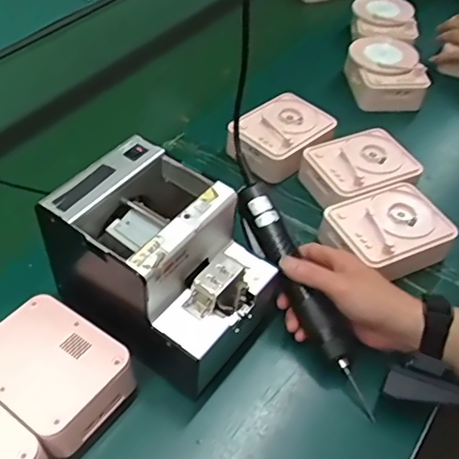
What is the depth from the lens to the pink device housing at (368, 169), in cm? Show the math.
Edge pixels: (300, 181), (409, 151)
Actual span across the line of sight: about 14.3 cm
Apparent span = sqrt((409 - 300)^2 + (181 - 151)^2) = 113 px
Focal length: about 530 px
Depth = focal length * actual span / apparent span = 530 * 14.3 / 113 = 67.1 cm
